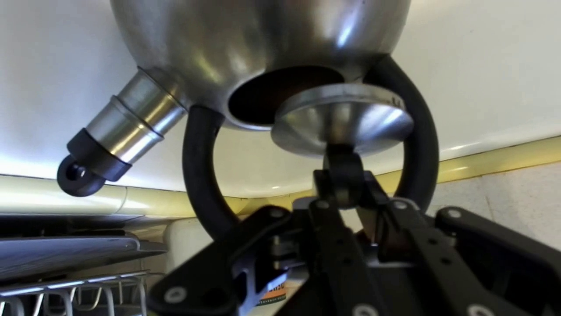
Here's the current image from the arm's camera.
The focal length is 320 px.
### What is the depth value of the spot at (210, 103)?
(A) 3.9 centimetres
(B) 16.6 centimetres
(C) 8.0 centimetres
(B)

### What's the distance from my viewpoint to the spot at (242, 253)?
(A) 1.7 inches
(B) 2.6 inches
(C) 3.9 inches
(C)

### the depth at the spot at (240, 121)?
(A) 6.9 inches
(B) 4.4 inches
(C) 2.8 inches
(A)

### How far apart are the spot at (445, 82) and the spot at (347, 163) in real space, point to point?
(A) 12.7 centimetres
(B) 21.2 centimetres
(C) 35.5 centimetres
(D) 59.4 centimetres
(B)

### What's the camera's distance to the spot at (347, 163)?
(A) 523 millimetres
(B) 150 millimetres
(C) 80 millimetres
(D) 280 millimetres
(B)

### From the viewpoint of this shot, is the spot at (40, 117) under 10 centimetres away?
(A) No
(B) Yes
(A)

